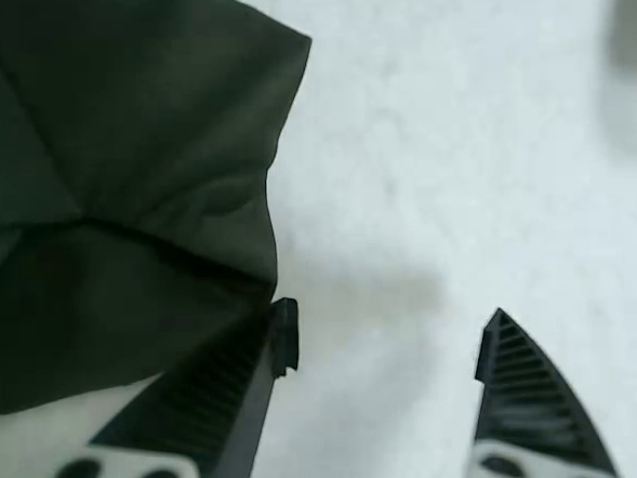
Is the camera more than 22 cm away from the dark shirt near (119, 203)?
no
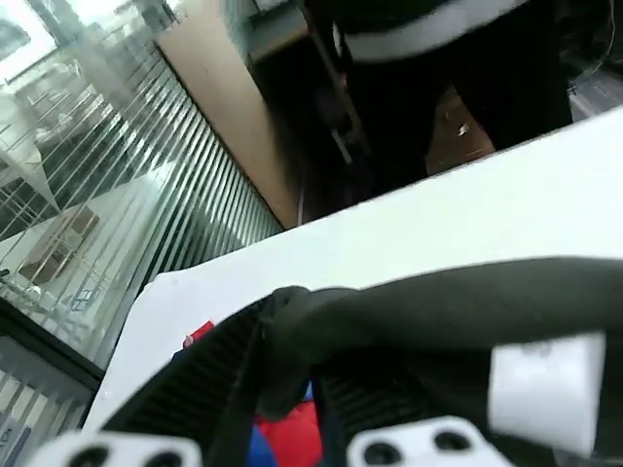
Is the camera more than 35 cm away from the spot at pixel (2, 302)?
yes
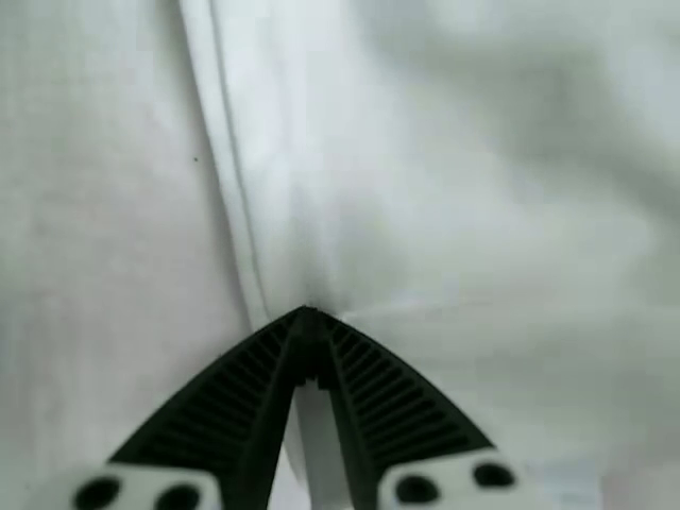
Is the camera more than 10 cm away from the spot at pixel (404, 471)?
no
